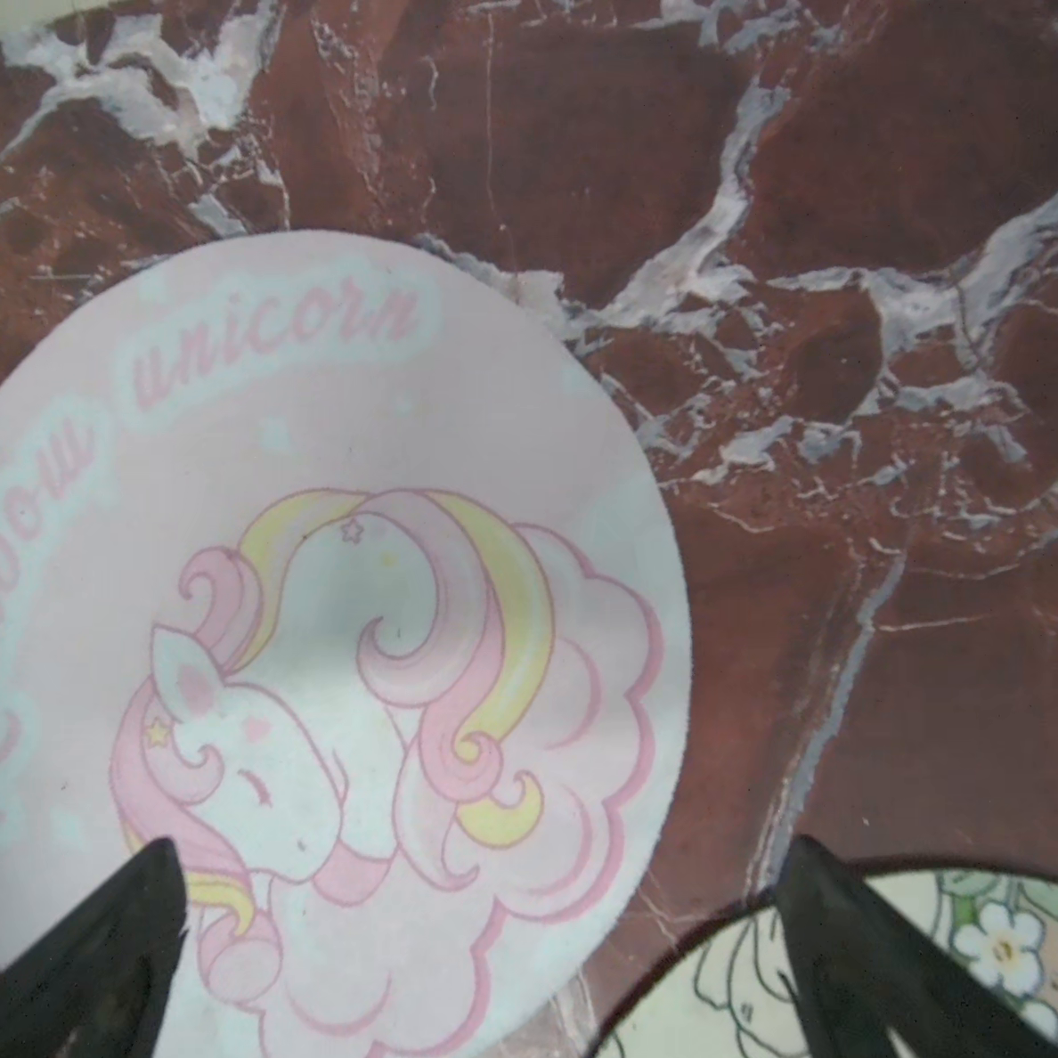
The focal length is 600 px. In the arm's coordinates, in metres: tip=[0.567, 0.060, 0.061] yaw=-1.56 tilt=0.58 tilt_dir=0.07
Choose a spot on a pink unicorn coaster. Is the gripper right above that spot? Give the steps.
Pink unicorn coaster: at (292, 617)
Spot straight below the gripper: (485, 792)
Error right in the image ≈ -0.044 m
Error up in the image ≈ 0.035 m
Image right, in the arm's axes = (cos(yaw), sin(yaw)) = (cos(-1.56), sin(-1.56)) = (0.011, -1.000)
Image up, in the arm's axes = (-sin(yaw), cos(yaw)) = (1.000, 0.011)
Move = error right * image right + error up * image up = -0.044 * (0.011, -1.000) + 0.035 * (1.000, 0.011) = (0.035, 0.044) m
New position = tip + move = (0.567, 0.060) + (0.035, 0.044) = (0.602, 0.104) m
Distance to move = sqrt(0.035^2 + 0.044^2) = 0.056 m
Lined up (within 0.02 m)? 0.056 >= 0.02, so no
